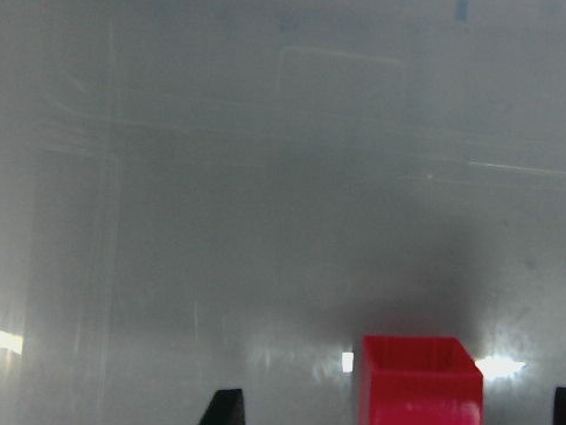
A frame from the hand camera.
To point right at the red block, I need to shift 0.4 centimetres right and 1.3 centimetres up.
